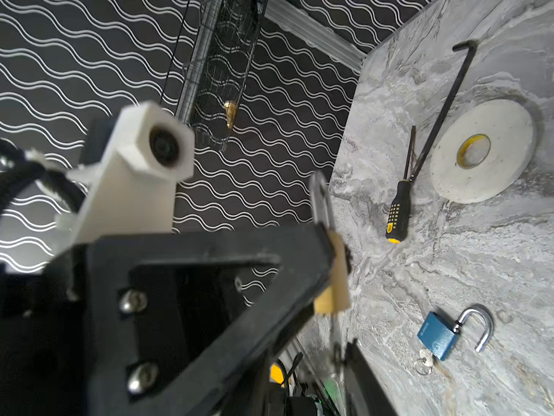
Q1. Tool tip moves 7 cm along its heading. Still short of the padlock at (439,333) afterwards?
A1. yes

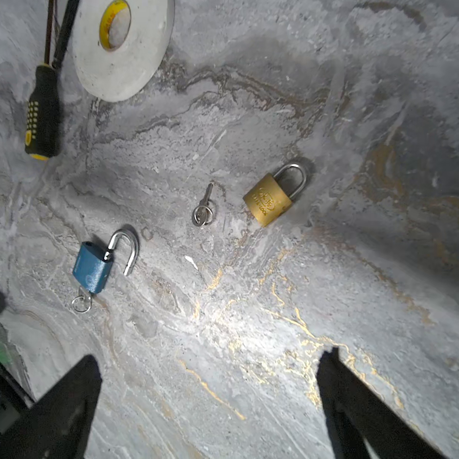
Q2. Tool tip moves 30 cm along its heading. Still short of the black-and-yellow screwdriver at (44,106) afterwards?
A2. no

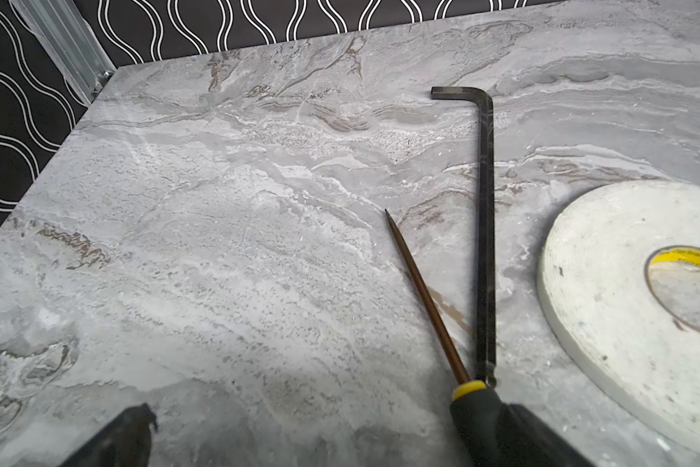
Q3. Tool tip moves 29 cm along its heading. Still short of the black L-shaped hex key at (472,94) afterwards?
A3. no

